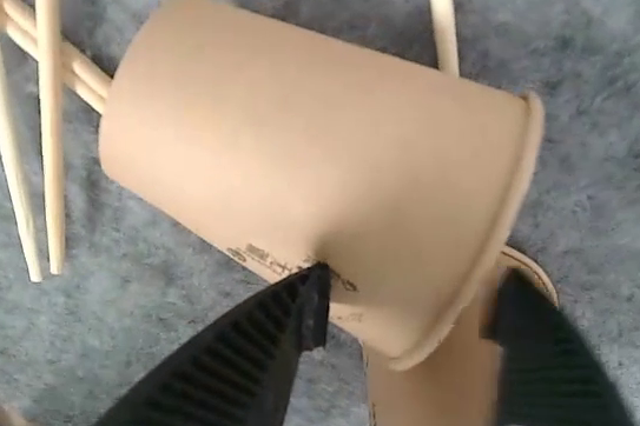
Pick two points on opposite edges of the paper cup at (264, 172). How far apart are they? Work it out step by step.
Actual size ≈ 9.7 cm
Edge pixels: (100, 124), (504, 243)
Size in pixels = √((504 - 100)² + (243 - 124)²) = 421 px
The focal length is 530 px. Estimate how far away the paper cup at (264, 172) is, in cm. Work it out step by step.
Depth = focal length × actual size / size in pixels = 530 × 9.7 / 421 = 12.2 cm
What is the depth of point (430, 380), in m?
0.137
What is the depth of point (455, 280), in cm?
10.9
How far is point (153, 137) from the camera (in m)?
0.124
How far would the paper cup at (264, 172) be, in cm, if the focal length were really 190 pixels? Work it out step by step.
Depth = focal length × actual size / size in pixels = 190 × 9.7 / 421 = 4.4 cm
